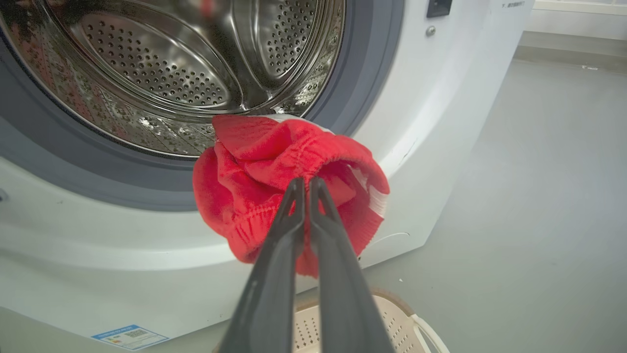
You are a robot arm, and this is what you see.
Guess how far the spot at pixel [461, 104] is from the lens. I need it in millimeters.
260 millimeters

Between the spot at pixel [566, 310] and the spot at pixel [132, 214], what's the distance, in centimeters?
70.7 centimeters

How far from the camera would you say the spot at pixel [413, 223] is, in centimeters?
41.9 centimeters

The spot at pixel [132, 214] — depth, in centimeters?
24.6 centimeters

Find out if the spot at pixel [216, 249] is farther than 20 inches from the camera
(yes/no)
No

